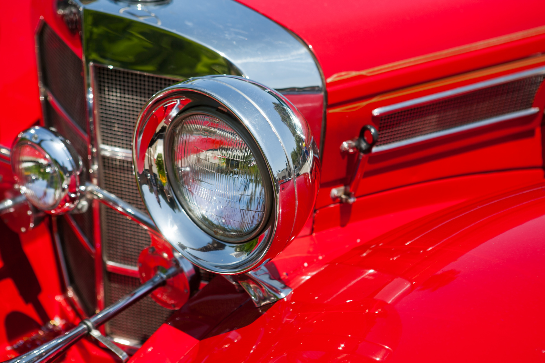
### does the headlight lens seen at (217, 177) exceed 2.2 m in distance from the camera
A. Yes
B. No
B

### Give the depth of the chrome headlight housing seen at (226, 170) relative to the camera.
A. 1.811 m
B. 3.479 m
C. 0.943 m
C

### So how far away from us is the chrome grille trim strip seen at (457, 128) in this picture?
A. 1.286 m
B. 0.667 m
A

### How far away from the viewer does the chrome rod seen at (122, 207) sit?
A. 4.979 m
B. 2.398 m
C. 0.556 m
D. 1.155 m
D

